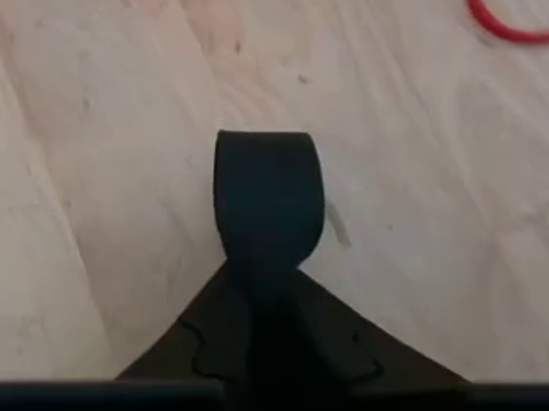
### For this image, is the camera closer to the spot at pixel (406, 295) or not, when compared with the spot at pixel (212, 293)?
Options: Yes | No
No

### What's the depth of the spot at pixel (167, 100) in this frame?
Options: 33 centimeters | 20 centimeters | 53 centimeters | 13 centimeters
13 centimeters

### Between the spot at pixel (435, 103) and the spot at pixel (398, 310), what's the distance?
Options: 3 centimeters | 5 centimeters | 1 centimeter | 11 centimeters
5 centimeters

### Could you estimate how far the spot at pixel (474, 131) is from the camera?
Options: 29 centimeters | 13 centimeters | 142 centimeters | 65 centimeters
13 centimeters

### Is the separation between the spot at pixel (398, 310) and the camera under 20 centimeters?
Options: Yes | No
Yes

